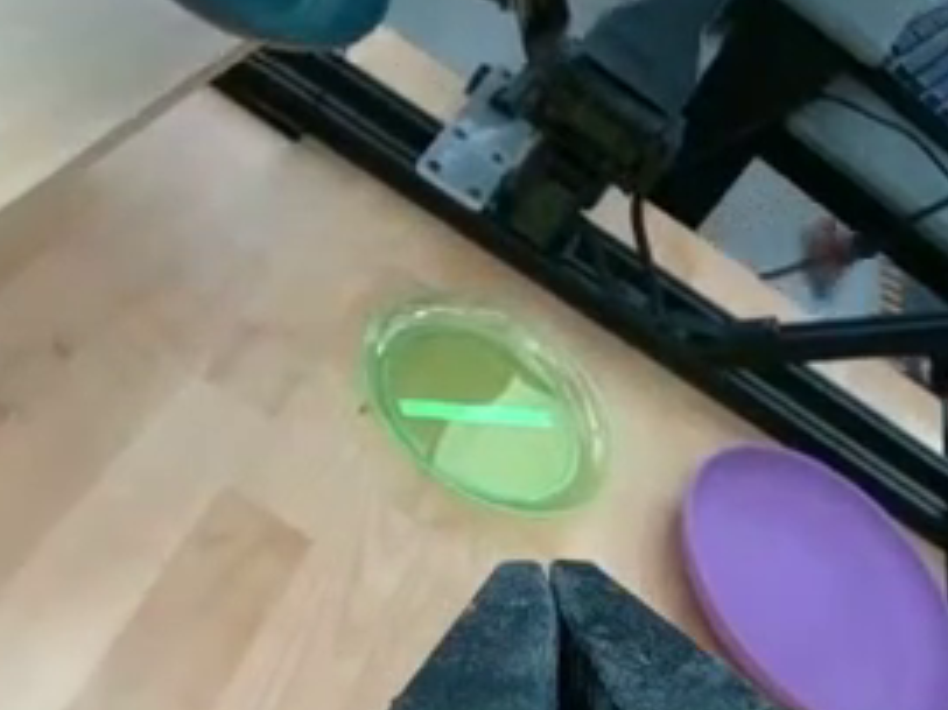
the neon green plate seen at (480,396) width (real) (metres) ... 0.155
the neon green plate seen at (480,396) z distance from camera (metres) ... 0.640
